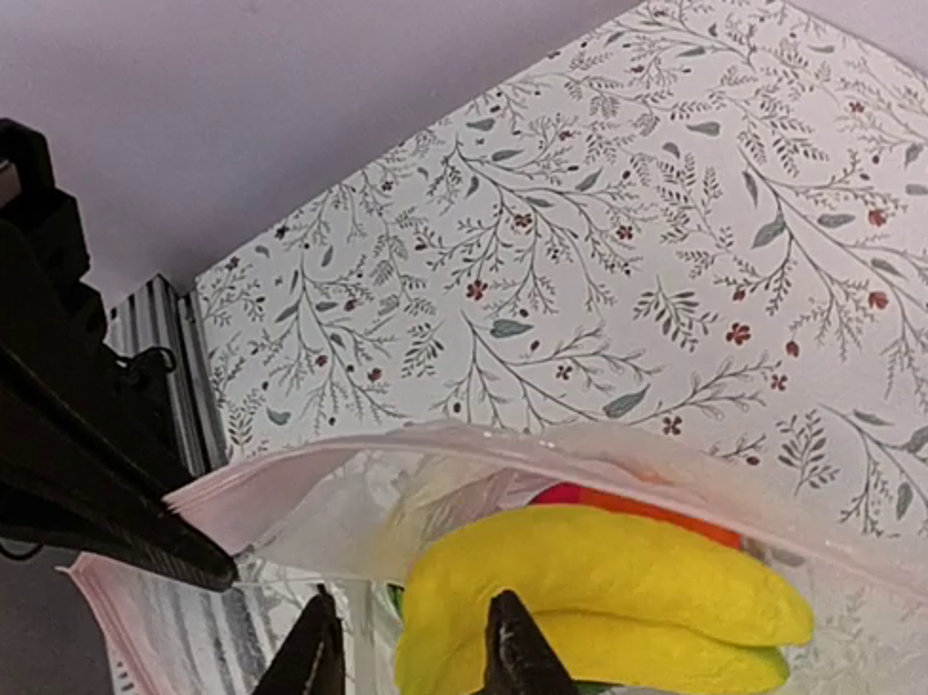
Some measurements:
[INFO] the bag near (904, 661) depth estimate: 23.0 centimeters
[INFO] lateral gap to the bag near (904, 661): right by 26.5 centimeters
